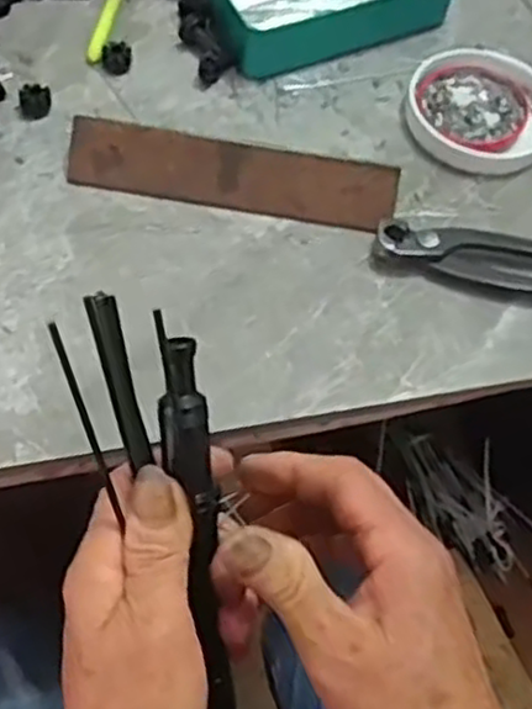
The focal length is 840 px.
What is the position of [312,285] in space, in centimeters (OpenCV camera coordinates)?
(2.4, -3.7, 45.5)

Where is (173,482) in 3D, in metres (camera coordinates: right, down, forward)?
(-0.033, 0.045, 0.294)

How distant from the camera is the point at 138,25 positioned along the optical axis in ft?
1.824

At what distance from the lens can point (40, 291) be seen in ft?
1.423

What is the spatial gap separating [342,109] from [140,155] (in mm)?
138

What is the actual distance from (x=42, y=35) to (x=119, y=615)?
39.6cm

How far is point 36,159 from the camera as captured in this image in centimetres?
48.4

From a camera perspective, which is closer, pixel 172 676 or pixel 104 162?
pixel 172 676

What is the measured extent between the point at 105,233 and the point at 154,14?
7.36 inches

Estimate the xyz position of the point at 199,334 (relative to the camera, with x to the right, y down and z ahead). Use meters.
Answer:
(-0.035, -0.010, 0.432)

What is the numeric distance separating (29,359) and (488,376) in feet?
0.767

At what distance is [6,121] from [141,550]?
306 mm

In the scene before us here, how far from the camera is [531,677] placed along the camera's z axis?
3.723 ft

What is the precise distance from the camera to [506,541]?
1.166 m

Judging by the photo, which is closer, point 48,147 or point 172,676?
point 172,676

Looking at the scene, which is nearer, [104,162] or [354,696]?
[354,696]

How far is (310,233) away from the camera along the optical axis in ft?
1.544

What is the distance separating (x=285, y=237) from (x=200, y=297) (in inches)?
2.48

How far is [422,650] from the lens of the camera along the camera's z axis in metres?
0.283

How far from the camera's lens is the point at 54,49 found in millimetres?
525

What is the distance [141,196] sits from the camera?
18.62 inches
